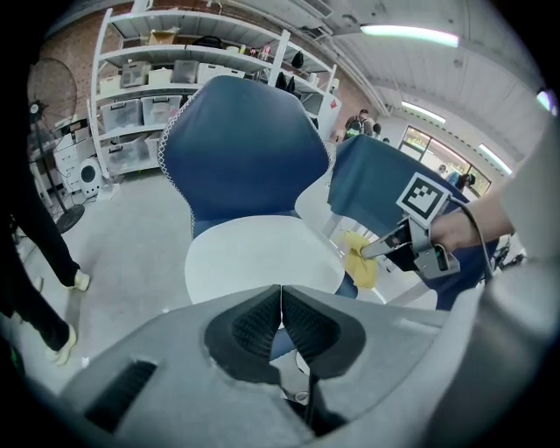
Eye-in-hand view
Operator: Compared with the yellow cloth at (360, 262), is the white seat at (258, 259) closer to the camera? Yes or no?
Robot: No
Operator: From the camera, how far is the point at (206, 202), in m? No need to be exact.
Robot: Looks like 0.33m.
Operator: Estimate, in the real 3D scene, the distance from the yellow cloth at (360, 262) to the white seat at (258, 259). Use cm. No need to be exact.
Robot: The distance is about 23cm.
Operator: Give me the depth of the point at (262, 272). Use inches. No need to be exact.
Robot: Its depth is about 12in.
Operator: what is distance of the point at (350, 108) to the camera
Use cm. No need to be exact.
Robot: I'd say 277cm.
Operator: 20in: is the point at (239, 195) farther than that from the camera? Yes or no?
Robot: No
